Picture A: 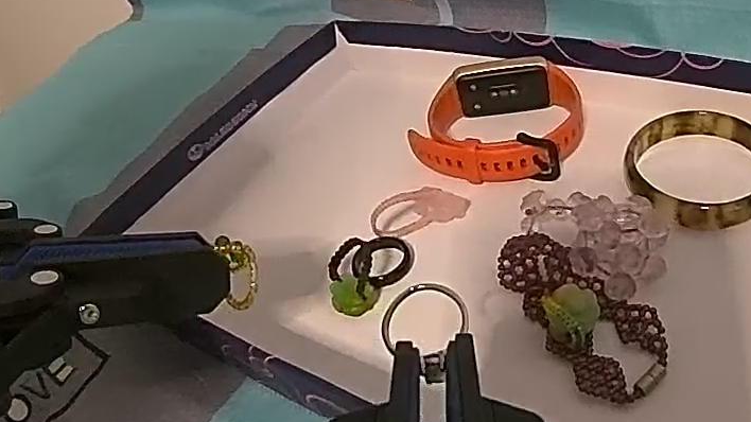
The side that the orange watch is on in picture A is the right.
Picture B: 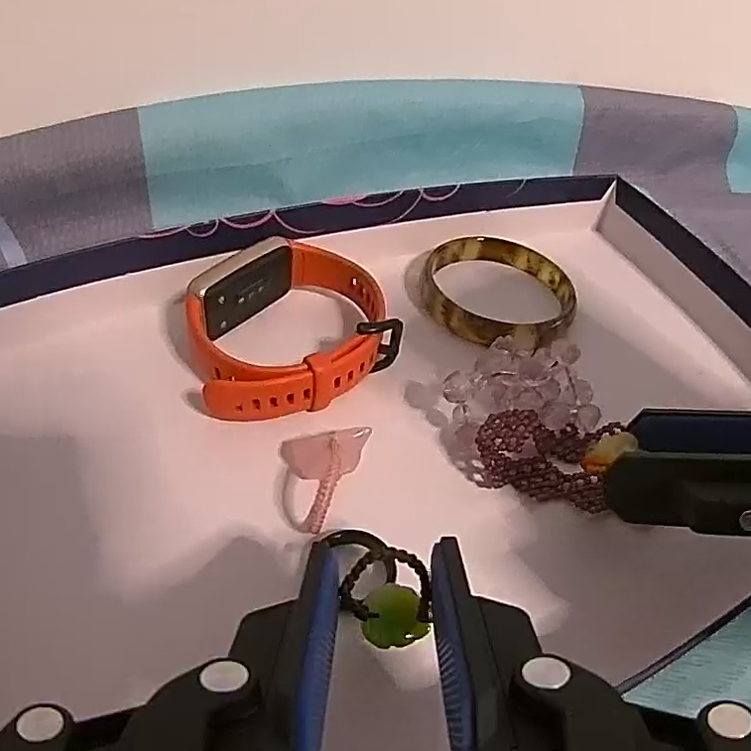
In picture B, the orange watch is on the left.
